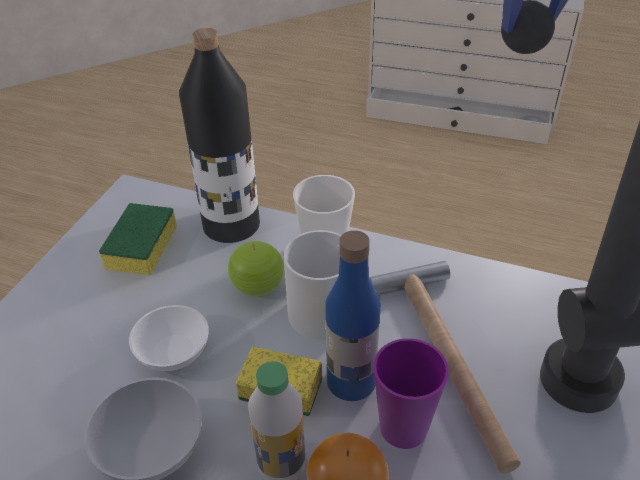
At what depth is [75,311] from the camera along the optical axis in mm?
921

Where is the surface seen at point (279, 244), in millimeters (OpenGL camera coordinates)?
(-60, -7, -1012)

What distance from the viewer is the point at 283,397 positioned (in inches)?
25.55

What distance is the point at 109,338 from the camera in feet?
2.905

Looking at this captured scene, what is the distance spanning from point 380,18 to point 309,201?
6.318ft

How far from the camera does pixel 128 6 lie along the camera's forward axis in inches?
126.70

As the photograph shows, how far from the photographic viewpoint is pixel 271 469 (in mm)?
711

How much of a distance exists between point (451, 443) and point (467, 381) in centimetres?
7.4

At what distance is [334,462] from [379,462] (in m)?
0.046

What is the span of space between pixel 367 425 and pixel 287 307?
19.3cm

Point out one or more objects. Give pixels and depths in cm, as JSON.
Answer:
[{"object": "mug", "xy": [308, 291], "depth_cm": 82.0}, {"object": "bottle", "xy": [277, 424], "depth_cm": 65.5}]

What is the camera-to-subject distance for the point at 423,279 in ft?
3.045

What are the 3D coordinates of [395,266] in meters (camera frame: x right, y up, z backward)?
(0.108, -0.038, -0.974)

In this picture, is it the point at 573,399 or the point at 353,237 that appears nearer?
the point at 353,237

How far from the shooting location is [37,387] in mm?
831

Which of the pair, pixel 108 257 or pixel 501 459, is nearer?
pixel 501 459

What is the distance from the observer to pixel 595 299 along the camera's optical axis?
0.706 m
